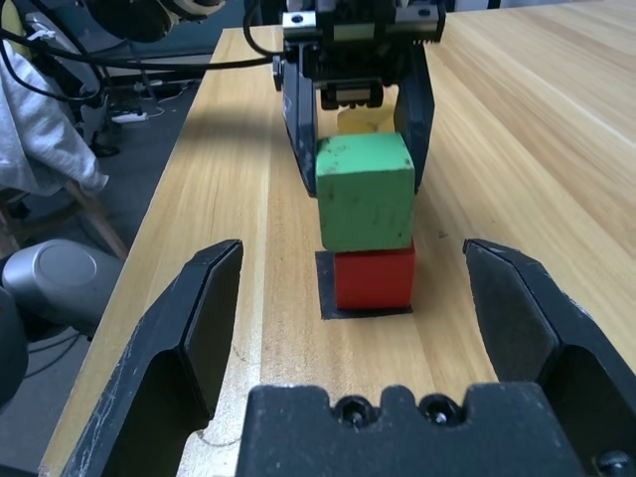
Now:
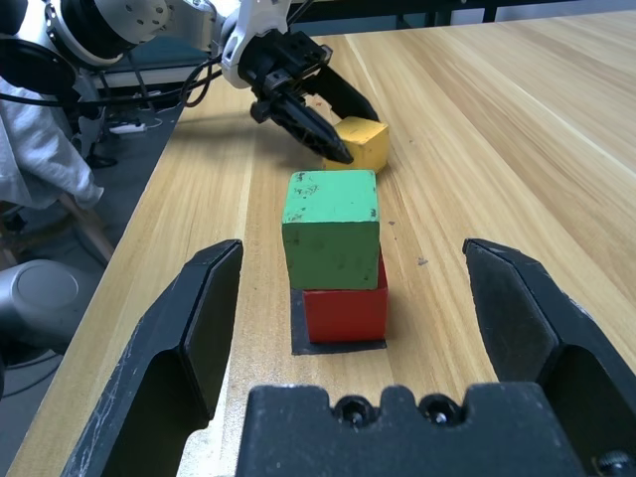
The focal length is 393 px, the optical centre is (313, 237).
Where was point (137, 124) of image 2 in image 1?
[139, 113]
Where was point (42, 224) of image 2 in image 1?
[46, 212]
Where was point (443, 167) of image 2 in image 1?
[458, 147]
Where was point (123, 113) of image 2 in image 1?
[125, 102]
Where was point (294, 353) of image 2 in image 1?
[324, 317]
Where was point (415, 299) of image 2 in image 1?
[438, 269]
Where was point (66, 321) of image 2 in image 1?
[86, 299]
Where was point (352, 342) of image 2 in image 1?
[379, 308]
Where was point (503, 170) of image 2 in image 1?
[517, 150]
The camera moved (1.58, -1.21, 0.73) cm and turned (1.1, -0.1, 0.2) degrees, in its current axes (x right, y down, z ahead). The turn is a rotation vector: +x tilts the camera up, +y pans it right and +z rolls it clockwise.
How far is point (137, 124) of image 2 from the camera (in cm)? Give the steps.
Same point in image 1: (139, 113)
Lens distortion: small
Corrected for the turn = (139, 113) rotated by (-1.1, 0.1, -0.2) degrees = (140, 122)
Parallax in x = 140 − 137 = 3 px, too small to triangulate
Depth by eye ≈ 210.4 cm
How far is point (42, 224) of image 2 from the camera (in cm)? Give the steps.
Same point in image 1: (46, 212)
Lens distortion: small
Corrected for the turn = (46, 212) rotated by (-1.1, 0.1, -0.2) degrees = (47, 221)
Parallax in x = 47 − 42 = 5 px, too small to triangulate
Depth by eye ≈ 135.2 cm
